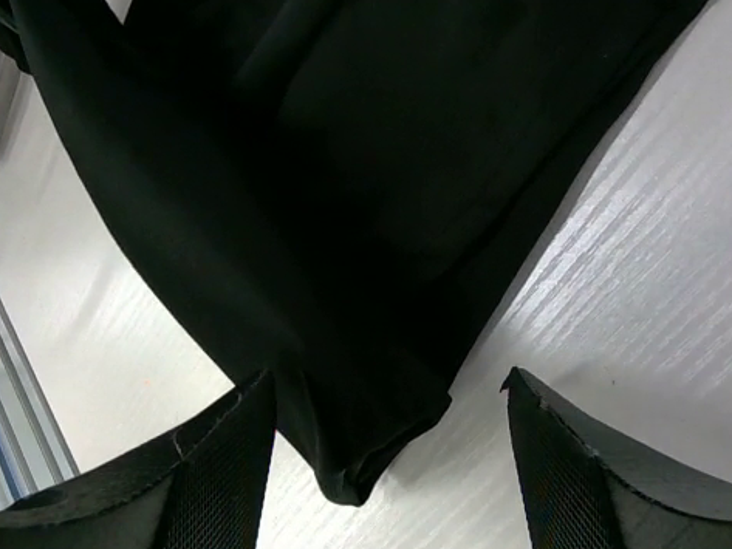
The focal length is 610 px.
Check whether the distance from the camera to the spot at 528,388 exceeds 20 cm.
No.
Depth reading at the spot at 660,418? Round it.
14 cm.
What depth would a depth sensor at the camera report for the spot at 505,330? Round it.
17 cm.
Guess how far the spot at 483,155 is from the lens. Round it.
16 cm.
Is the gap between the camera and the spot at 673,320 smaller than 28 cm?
Yes.
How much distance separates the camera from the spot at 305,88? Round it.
20 cm.
